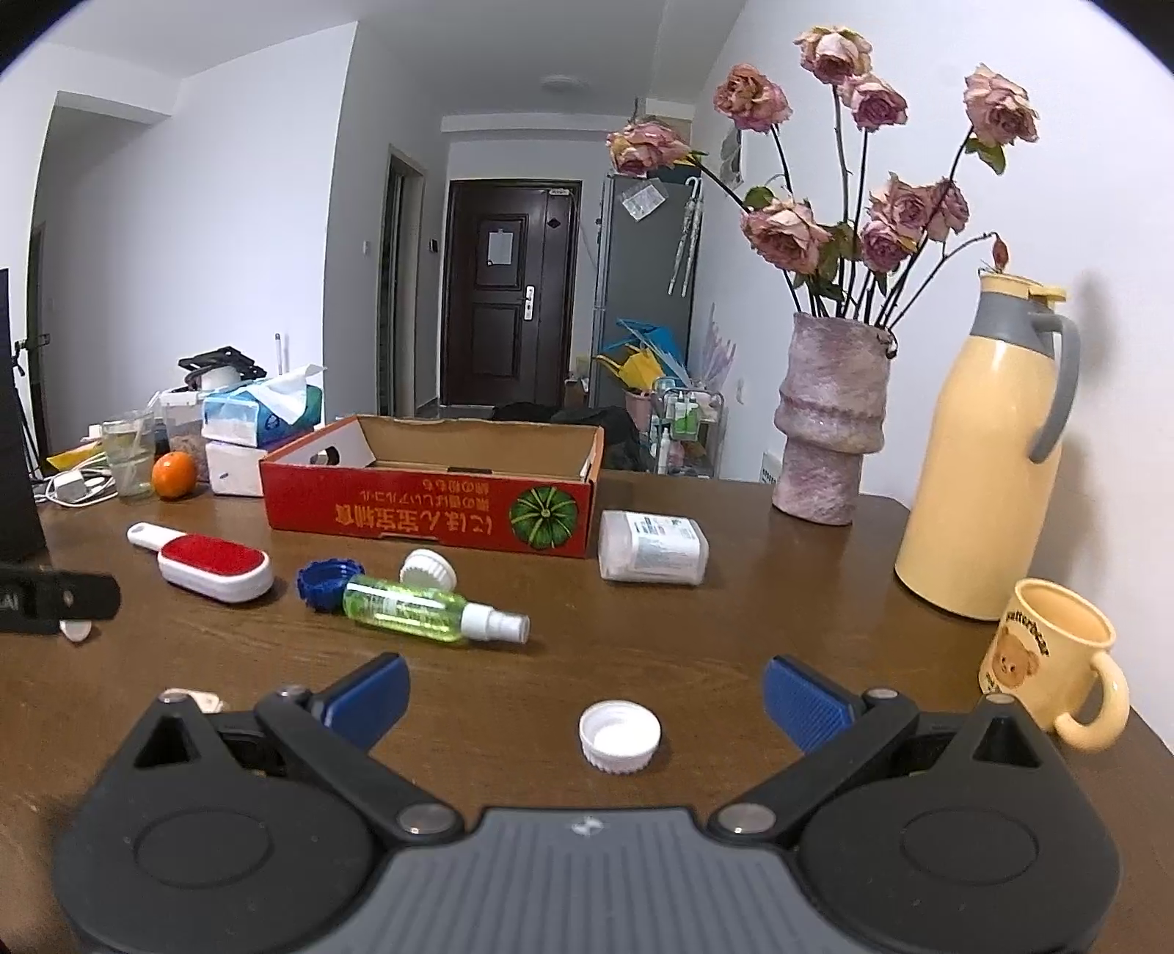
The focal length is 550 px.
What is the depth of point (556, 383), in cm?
474.5
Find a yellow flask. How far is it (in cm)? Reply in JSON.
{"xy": [1004, 402], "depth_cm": 35.2}
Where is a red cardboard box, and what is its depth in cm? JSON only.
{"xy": [486, 485], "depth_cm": 45.3}
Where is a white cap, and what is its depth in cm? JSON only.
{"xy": [617, 733], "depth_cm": 26.3}
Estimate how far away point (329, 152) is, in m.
2.104
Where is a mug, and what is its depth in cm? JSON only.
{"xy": [1049, 650], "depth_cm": 25.4}
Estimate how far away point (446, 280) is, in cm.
436.4
